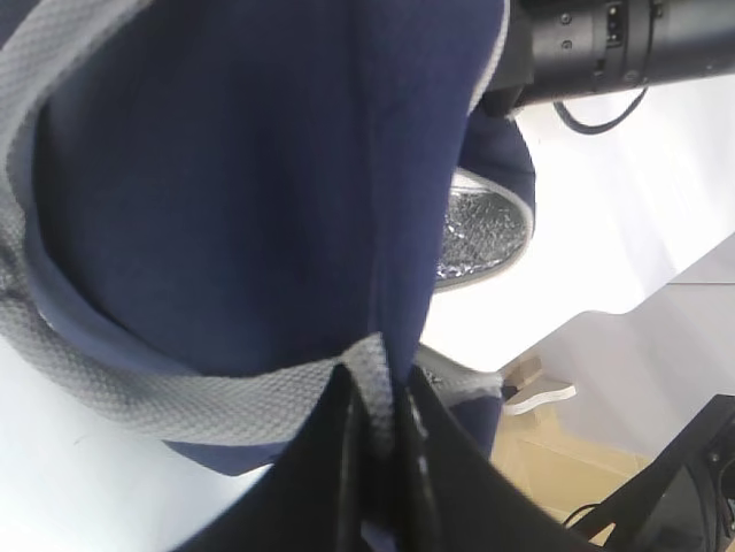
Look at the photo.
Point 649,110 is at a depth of 48.2 centimeters.
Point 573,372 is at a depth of 138.6 centimeters.
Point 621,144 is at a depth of 45.9 centimeters.
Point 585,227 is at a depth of 43.3 centimeters.
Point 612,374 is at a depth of 128.6 centimeters.
